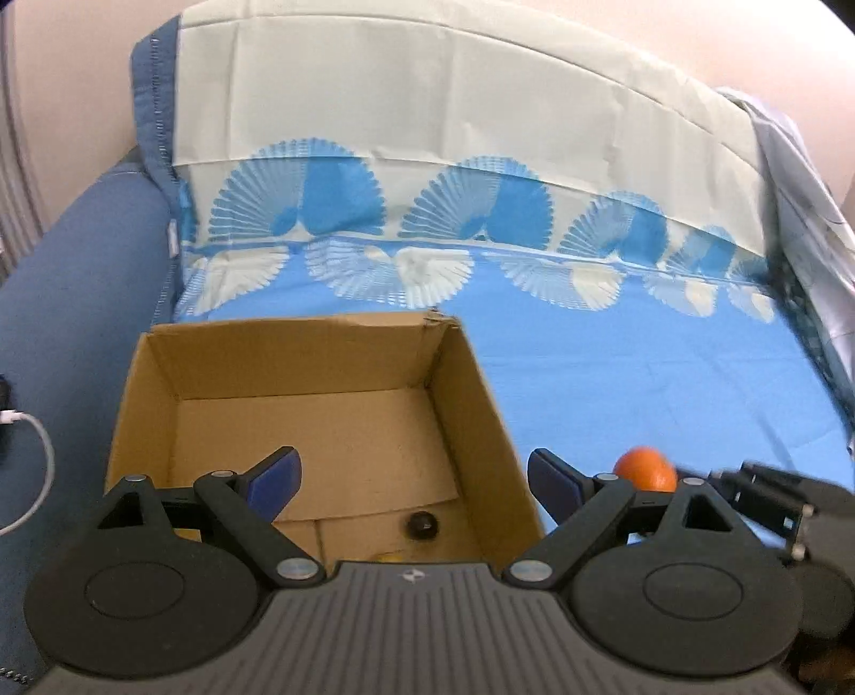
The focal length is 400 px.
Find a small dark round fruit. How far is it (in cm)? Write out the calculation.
Pixel: (421, 525)
Edge pixels: (405, 525), (438, 525)
Size in pixels = 438 - 405 = 33 px
Physical size ≈ 2.7 cm
Distance from the camera = focal length * physical size / size in pixels = 400 * 2.7 / 33 = 32.7 cm
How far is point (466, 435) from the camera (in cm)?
33.7
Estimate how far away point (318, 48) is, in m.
0.410
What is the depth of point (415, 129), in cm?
51.0
